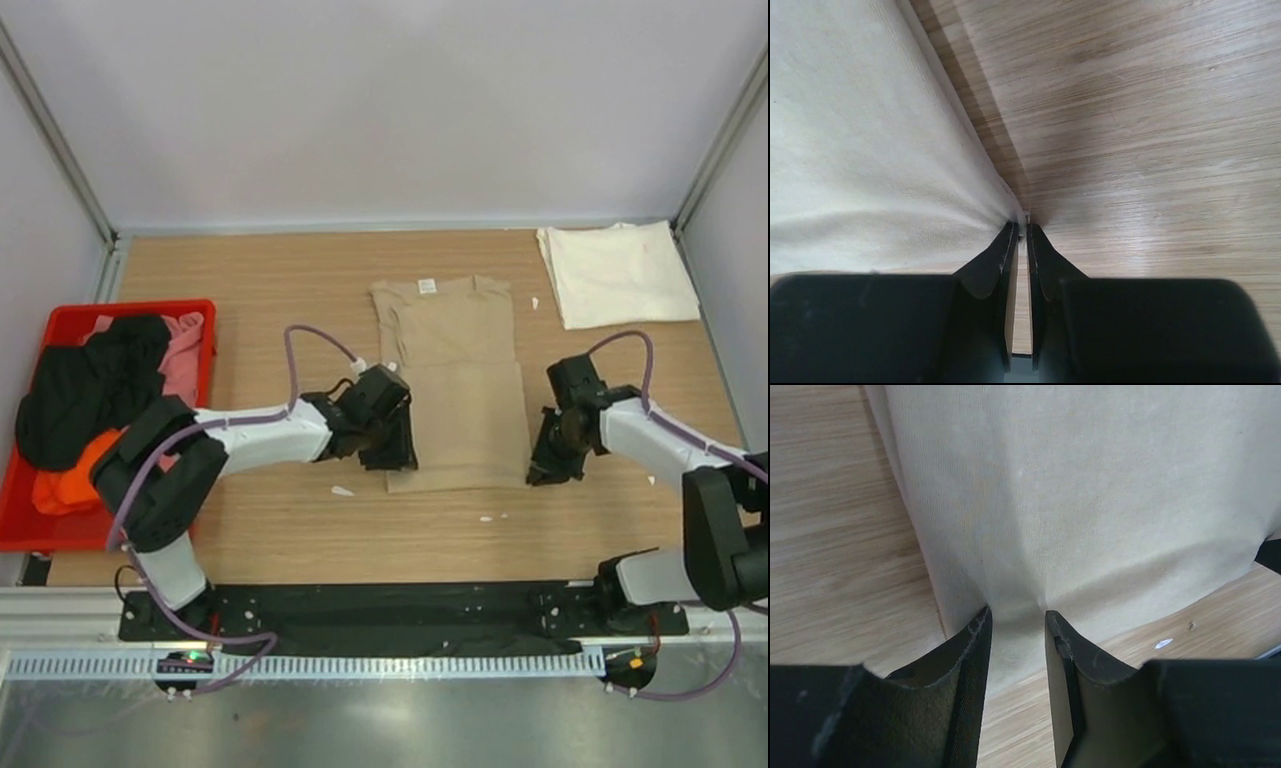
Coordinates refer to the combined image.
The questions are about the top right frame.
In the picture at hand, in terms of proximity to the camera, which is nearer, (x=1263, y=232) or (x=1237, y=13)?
(x=1237, y=13)

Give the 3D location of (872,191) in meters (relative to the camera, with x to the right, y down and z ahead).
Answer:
(-0.072, 0.000, 0.145)

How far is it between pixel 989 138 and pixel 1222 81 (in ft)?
0.256

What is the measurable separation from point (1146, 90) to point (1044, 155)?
1.67 inches

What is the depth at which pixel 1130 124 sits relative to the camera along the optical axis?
4.10 inches

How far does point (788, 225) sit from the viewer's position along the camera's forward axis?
0.596 ft

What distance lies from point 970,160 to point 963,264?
0.245ft

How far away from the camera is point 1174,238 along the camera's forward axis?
13.4cm

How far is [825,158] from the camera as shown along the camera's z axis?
13.8 centimetres

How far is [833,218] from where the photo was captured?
16.8 cm

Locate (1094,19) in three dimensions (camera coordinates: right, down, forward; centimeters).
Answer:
(1.9, -4.8, 8.6)

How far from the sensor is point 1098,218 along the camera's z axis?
0.447ft

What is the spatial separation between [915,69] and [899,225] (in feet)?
0.283

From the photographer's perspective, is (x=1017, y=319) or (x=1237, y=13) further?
(x=1017, y=319)

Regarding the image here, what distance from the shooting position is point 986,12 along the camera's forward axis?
9.1 cm

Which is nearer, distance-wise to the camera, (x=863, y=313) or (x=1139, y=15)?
(x=863, y=313)

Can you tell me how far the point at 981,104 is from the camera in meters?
0.112
